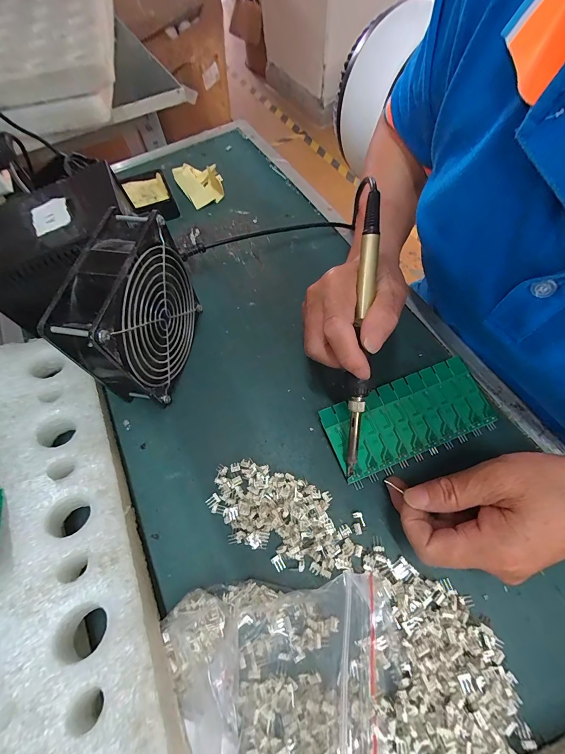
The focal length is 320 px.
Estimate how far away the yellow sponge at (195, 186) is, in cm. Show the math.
Opposite edges: (174, 180), (223, 180)
Real size ≈ 6.4 cm
Size in the image = 223 - 174 = 49 px
Distance from the camera = focal length · real size / size in the image = 320 · 6.4 / 49 = 41.8 cm
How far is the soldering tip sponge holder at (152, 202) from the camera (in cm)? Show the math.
Opposite edges: (148, 171), (169, 220)
Real size ≈ 7.0 cm
Size in the image = √((169 - 148)² + (220 - 171)²) = 53 px
Distance from the camera = focal length · real size / size in the image = 320 · 7.0 / 53 = 42.3 cm
